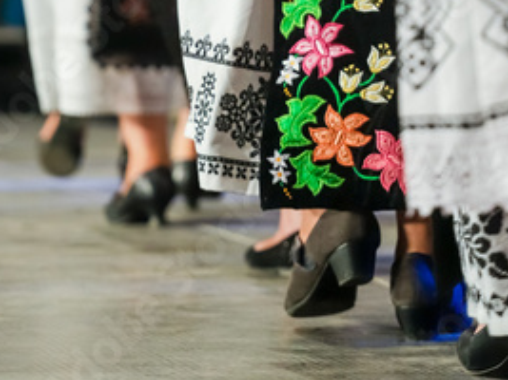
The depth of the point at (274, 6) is 310 cm.
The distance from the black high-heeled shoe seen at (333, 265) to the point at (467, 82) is 64 cm.
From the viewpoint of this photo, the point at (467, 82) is 252 cm away.
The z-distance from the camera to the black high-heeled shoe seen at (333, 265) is 309 cm.
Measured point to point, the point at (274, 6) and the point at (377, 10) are 15 cm apart.
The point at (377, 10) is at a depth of 302 cm.
